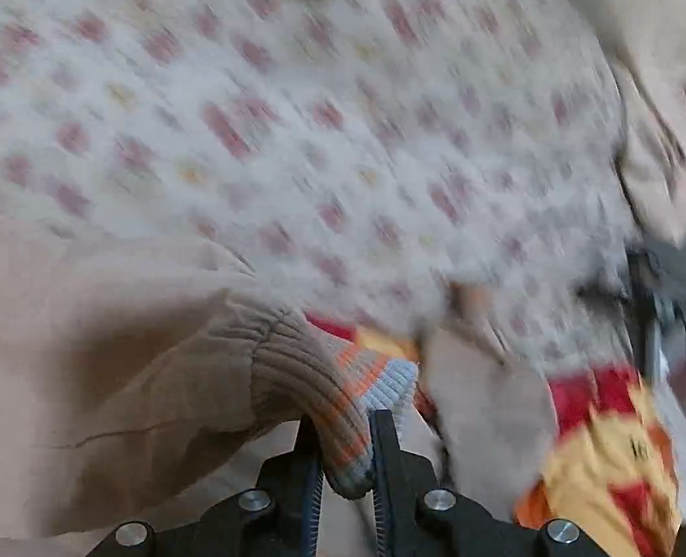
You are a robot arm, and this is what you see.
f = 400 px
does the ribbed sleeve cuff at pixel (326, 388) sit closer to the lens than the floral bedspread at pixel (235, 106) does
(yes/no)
Yes.

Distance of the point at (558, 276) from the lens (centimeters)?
Approx. 50.4 centimetres.

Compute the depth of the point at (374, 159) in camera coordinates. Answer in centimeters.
Approx. 37.3 centimetres.

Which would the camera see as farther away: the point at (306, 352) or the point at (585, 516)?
The point at (585, 516).

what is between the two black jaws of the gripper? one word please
cuff

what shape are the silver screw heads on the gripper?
round, like small discs

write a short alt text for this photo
a black gripper holds the striped cuff of a beige garment, with flowery fabric and other cloth around it.

